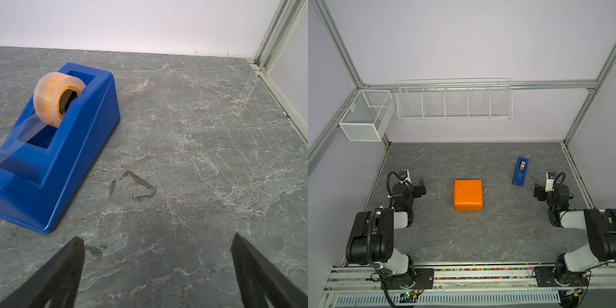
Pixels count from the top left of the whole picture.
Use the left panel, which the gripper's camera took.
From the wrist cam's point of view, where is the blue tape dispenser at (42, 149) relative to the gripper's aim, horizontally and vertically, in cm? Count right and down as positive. [-9.2, -2.4]
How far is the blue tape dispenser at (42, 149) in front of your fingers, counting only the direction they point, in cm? 6.4
